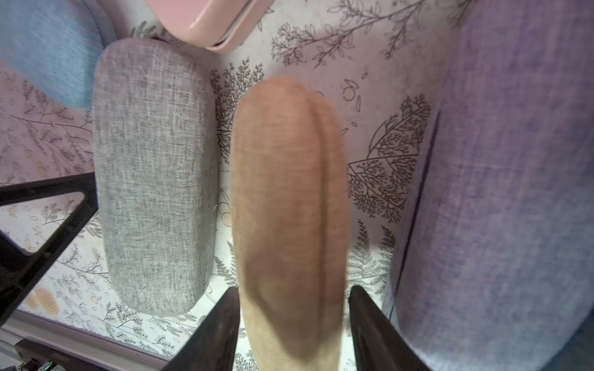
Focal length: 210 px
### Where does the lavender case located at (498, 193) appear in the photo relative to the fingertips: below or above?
above

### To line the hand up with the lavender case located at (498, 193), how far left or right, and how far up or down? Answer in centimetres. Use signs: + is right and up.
[+6.9, +5.3]

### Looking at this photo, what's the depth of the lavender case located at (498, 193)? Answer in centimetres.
7.1

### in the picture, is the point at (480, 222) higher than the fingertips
yes

